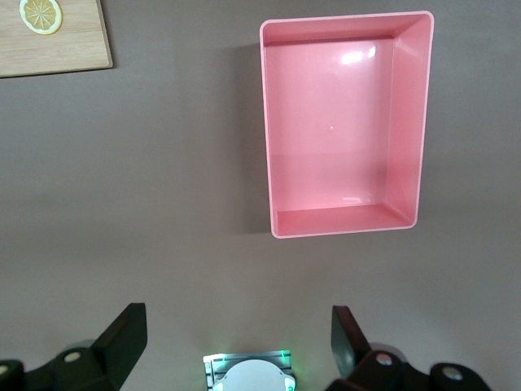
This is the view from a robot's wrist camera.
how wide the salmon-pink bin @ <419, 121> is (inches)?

10.0 inches.

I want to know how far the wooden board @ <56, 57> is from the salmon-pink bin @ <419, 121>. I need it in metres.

0.583 metres.

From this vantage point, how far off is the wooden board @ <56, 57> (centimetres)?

50.2 centimetres.

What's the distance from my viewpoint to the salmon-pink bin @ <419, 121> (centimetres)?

48.0 centimetres.

